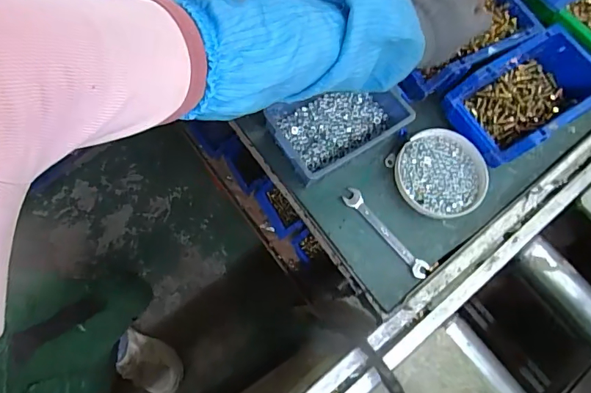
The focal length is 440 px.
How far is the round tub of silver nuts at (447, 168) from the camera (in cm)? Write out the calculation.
Edge pixels: (393, 173), (489, 173)
True size across the line of sight ≈ 11.2 cm
Size in the image = 489 - 393 = 96 px
Depth = focal length · true size / size in the image = 440 · 11.2 / 96 = 51.3 cm
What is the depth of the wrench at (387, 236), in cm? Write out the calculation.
Edge pixels: (346, 191), (426, 276)
True size across the line of sight ≈ 13.1 cm
Size in the image = √((426 - 346)² + (276 - 191)²) = 117 px
Depth = focal length · true size / size in the image = 440 · 13.1 / 117 = 49.3 cm
